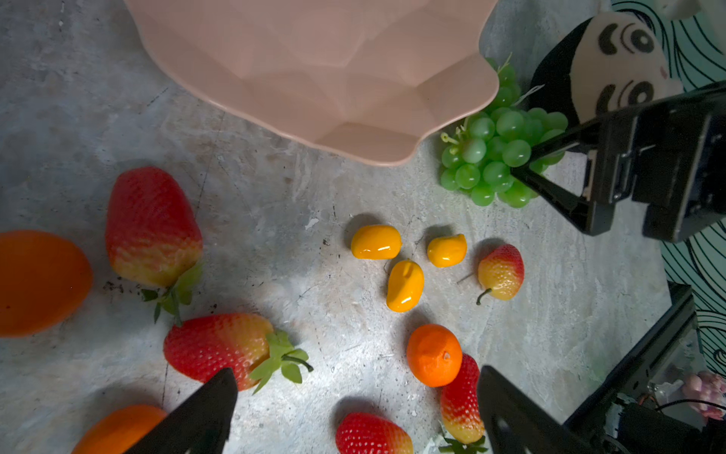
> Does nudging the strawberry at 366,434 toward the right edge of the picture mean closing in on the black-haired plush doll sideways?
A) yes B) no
A)
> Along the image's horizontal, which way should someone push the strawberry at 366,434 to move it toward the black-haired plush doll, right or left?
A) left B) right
B)
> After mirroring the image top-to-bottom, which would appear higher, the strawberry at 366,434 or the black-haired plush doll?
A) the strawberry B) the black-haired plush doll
A)
